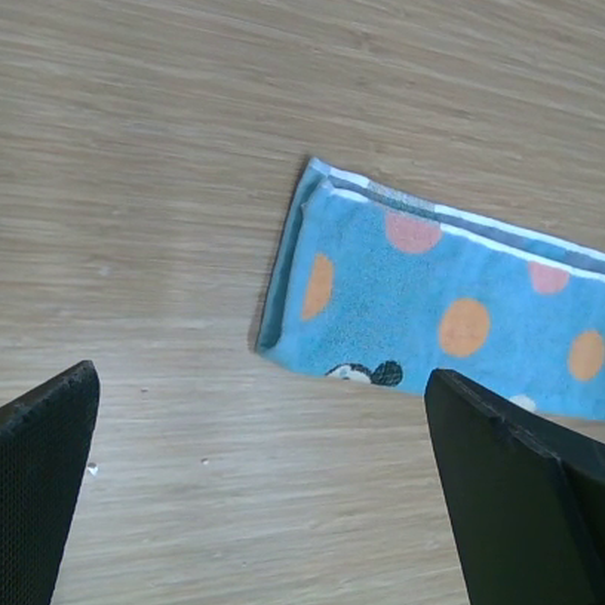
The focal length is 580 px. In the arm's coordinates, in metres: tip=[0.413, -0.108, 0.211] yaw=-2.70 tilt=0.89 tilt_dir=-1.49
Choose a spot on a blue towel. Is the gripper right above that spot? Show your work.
Blue towel: at (395, 286)
Where the gripper would land: (130, 318)
Gap right in the image ≈ 0.171 m
Gap up in the image ≈ 0.015 m
Image right, in the arm's axes = (cos(yaw), sin(yaw)) = (cos(-2.70), sin(-2.70)) = (-0.904, -0.427)
Image up, in the arm's axes = (-sin(yaw), cos(yaw)) = (0.427, -0.904)
Move = gap right × image right + gap up × image up = 0.171 × (-0.904, -0.427) + 0.015 × (0.427, -0.904) = (-0.148, -0.087) m
New position = tip + move = (0.413, -0.108) + (-0.148, -0.087) = (0.265, -0.195) m
Distance to move = √((-0.148)² + (-0.087)²) = 0.172 m
Lined up (within 0.02 m)? 0.172 ≥ 0.02, so no
